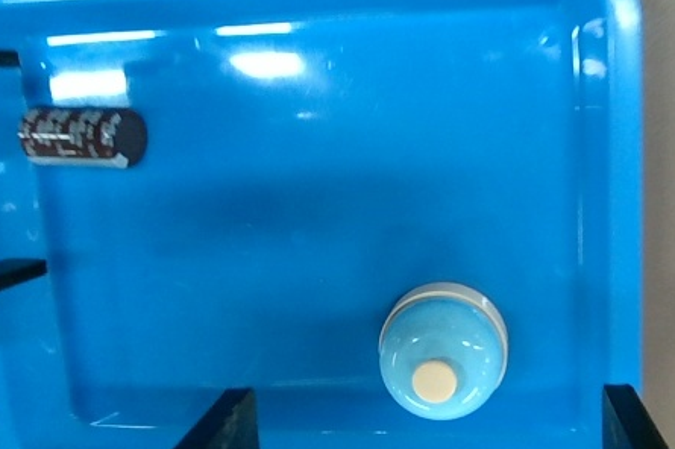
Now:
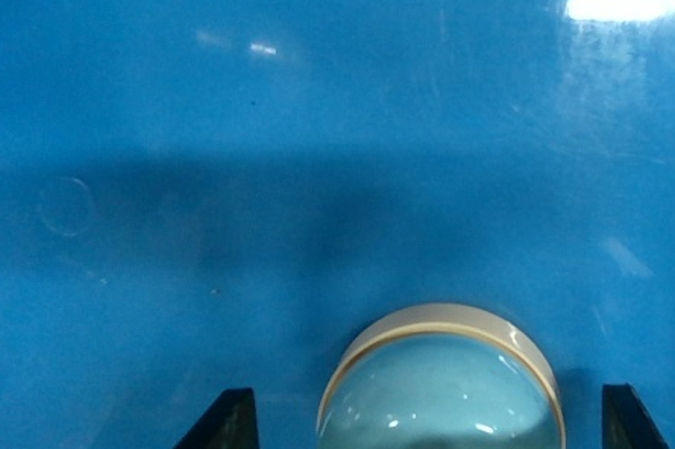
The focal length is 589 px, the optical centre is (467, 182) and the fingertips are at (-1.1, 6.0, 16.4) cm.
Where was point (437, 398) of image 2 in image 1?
[439, 326]
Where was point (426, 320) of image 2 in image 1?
[435, 290]
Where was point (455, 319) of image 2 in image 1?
[451, 290]
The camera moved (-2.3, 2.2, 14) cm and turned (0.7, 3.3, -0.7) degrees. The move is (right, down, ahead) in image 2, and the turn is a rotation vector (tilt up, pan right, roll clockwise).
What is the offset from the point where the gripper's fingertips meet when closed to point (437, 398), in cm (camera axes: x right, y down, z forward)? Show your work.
Match in image 1: (439, 326)
Lens distortion: small
With the camera's turn undone = (439, 326) rotated by (-0.7, -3.3, 0.7) degrees = (403, 334)
Disparity in y = 334 − 398 = -64 px
Pixels from centre = 334 − 182 = 152 px
Depth = (focal length × move down − pixels from centre × move ahead) ÷ disparity = (589 × 2.2 − 152 × 14) ÷ (-64) = (1295.8 − 2128) ÷ (-64) = -832.2 ÷ (-64) = 13.0 cm
Right of the camera = (x − centre x) × depth ÷ focal length = (437 − 467) × 13.0 ÷ 589 = -0.7 cm
Down from the camera = (y − centre y) × depth ÷ focal length = (398 − 182) × 13.0 ÷ 589 = 4.8 cm
Offset = (right, down, depth) − fingertips = (-0.7, 4.8, 13.0) − (-1.1, 6.0, 16.4) = (0.4, -1.2, -3.4) cm
Between the fingers? maybe
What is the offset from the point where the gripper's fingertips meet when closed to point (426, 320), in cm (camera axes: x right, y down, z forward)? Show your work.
Match in image 1: (435, 290)
Lens distortion: small
With the camera's turn undone = (435, 290) rotated by (-0.7, -3.3, 0.7) degrees = (399, 297)
Disparity in x = 399 − 426 = -27 px
Pixels from centre = 399 − 467 = -68 px
Depth = (focal length × move right − pixels from centre × move ahead) ÷ disparity = (589 × (-2.3) − (-68) × 14) ÷ (-27) = (-1354.7 − (-952)) ÷ (-27) = -402.7 ÷ (-27) = 14.9 cm
Right of the camera = (x − centre x) × depth ÷ focal length = (426 − 467) × 14.9 ÷ 589 = -1.0 cm
Down from the camera = (y − centre y) × depth ÷ focal length = (320 − 182) × 14.9 ÷ 589 = 3.5 cm
Offset = (right, down, depth) − fingertips = (-1.0, 3.5, 14.9) − (-1.1, 6.0, 16.4) = (0.1, -2.5, -1.5) cm
Between the fingers? no
